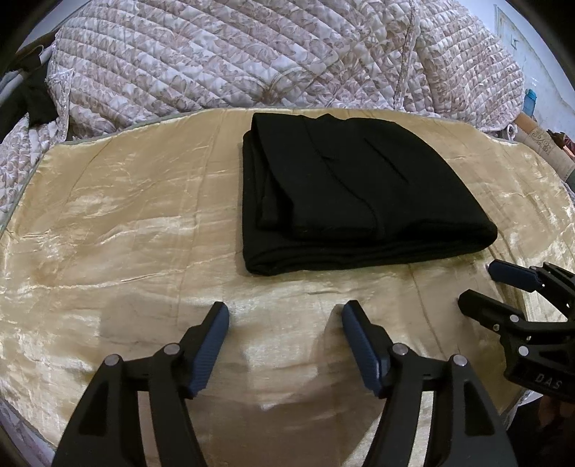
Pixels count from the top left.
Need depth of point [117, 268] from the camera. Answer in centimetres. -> about 13.6 cm
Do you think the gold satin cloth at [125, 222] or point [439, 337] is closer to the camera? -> point [439, 337]
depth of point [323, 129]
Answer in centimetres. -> about 20.0 cm
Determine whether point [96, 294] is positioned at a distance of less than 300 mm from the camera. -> yes
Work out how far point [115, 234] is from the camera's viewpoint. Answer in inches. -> about 6.2 in
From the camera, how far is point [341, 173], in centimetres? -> about 15.7 cm
